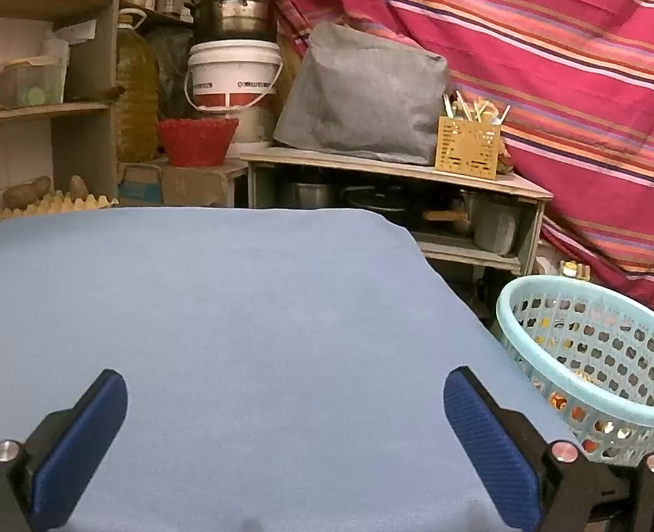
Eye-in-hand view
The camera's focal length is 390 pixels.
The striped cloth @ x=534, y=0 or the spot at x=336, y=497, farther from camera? The striped cloth @ x=534, y=0
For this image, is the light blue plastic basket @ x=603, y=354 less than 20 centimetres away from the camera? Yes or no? No
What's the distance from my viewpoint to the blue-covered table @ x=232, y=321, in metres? About 0.324 metres
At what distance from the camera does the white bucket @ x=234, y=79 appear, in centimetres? About 103.2 centimetres
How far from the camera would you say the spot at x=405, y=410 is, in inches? About 9.3 inches
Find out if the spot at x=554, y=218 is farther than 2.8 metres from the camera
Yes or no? No
